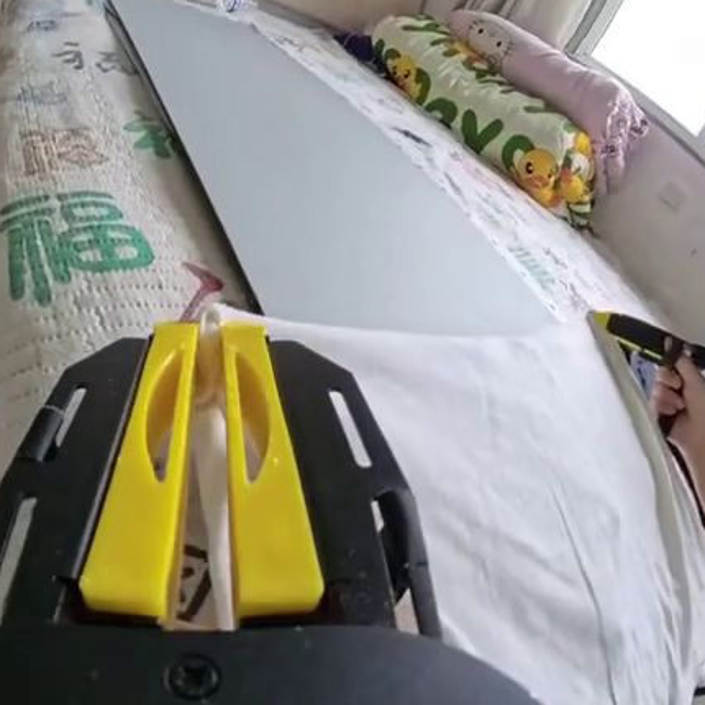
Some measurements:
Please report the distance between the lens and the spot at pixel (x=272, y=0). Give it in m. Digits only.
2.423
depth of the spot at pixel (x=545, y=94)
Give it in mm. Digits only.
2128
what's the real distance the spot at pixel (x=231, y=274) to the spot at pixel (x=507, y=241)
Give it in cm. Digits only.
90.5
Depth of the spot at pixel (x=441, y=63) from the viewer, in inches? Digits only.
87.1
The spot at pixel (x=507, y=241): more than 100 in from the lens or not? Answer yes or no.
No
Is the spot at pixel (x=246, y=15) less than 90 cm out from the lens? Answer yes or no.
No
